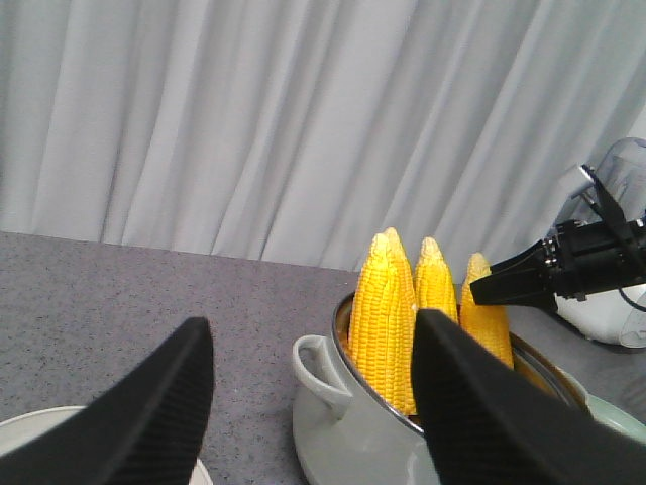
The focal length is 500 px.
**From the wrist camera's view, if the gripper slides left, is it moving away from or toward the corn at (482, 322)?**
away from

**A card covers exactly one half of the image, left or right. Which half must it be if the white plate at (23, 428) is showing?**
right

